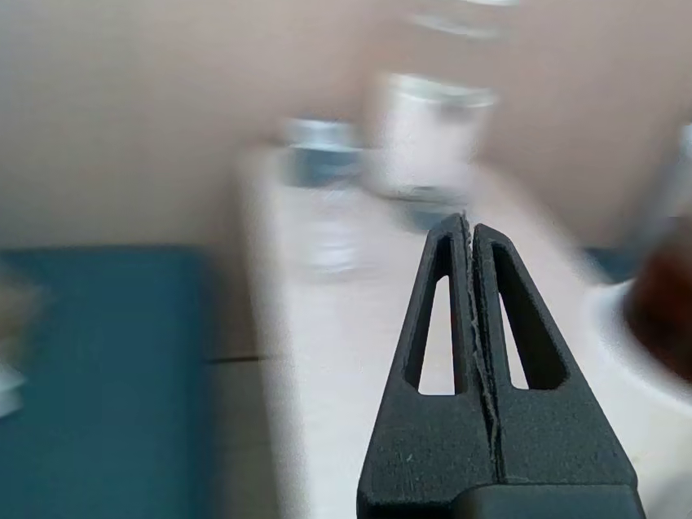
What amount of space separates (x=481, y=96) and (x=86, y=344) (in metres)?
0.917

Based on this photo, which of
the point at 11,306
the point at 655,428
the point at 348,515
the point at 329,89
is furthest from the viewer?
the point at 329,89

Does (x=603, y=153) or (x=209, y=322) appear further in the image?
(x=603, y=153)

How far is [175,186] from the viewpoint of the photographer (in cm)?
134.8

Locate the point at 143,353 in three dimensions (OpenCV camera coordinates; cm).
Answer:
(-39.0, 18.3, 109.1)

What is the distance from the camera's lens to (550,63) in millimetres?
1276

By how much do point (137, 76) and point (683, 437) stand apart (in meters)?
1.166

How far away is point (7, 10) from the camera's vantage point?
1.039 m

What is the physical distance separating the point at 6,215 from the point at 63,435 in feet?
2.039

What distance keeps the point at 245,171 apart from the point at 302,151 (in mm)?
291

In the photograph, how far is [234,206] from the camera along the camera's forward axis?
1.420m

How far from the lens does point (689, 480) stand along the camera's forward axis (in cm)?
48.3

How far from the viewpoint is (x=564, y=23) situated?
48.05 inches

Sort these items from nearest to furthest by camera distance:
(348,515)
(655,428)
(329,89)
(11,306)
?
(655,428), (348,515), (11,306), (329,89)

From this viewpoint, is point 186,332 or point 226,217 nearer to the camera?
point 186,332

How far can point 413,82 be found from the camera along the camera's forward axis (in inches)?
40.69

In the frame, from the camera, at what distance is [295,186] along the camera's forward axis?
1137 millimetres

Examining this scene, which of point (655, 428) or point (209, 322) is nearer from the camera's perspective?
point (655, 428)

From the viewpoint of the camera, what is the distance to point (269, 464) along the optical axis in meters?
1.397

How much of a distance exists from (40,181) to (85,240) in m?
0.181

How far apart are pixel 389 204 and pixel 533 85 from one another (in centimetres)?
53.6

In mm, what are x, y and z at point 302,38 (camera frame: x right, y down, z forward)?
(-92, -490, 1184)

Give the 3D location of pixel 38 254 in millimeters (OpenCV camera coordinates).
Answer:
(-690, -12, 1292)
